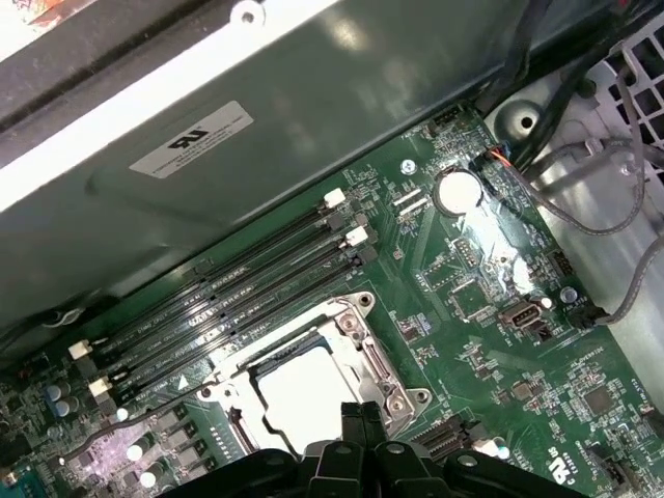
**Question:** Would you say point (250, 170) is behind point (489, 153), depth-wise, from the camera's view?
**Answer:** nope

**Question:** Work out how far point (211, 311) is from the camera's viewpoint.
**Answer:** 8.2 inches

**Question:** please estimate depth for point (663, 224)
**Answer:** 8.3 inches

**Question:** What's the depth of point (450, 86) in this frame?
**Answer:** 7.3 inches

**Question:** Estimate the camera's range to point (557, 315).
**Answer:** 7.9 inches

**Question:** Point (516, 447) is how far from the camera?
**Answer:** 7.9 inches

